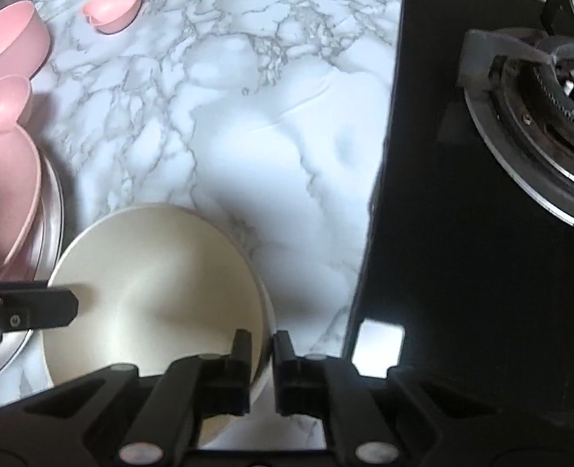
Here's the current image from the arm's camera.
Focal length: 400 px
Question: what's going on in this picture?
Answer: a black gripper is next to a cream-colored round dish on a white marbled surface, with some pink dishes to the left and a black stove to the right.

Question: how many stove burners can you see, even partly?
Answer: just one

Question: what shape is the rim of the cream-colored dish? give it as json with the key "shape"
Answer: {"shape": "round"}

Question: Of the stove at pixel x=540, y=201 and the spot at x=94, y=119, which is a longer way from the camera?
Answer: The spot at x=94, y=119.

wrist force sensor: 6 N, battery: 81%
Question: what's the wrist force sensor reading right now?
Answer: the wrist force sensor reads 6 N.

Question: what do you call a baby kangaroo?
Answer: a joey

